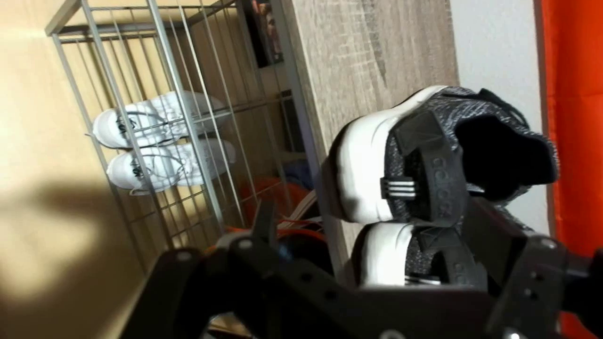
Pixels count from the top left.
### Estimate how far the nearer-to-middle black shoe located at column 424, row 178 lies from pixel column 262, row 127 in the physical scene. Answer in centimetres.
84.1

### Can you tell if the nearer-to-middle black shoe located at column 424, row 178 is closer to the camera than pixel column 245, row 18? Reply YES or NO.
YES.

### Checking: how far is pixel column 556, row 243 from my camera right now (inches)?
4.5

